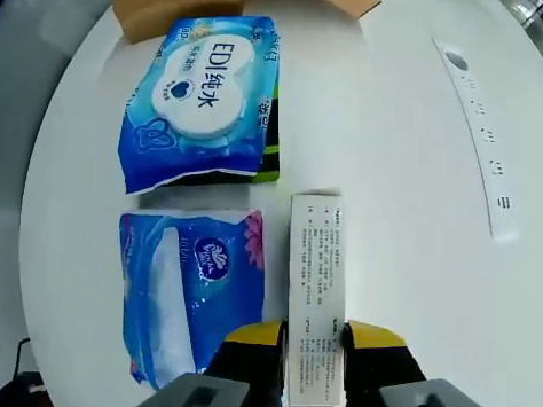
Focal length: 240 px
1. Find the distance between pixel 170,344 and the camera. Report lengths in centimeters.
The camera is 10.4 cm from pixel 170,344.
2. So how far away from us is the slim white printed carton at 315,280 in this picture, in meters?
Its depth is about 0.114 m.
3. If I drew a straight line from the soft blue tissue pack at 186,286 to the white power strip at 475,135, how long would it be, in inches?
Roughly 12.3 in in a straight line.
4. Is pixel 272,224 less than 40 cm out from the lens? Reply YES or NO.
YES.
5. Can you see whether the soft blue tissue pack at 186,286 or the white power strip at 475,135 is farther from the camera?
The white power strip is the more distant one.
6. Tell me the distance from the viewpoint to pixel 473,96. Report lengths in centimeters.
Somewhere near 21.1 cm.
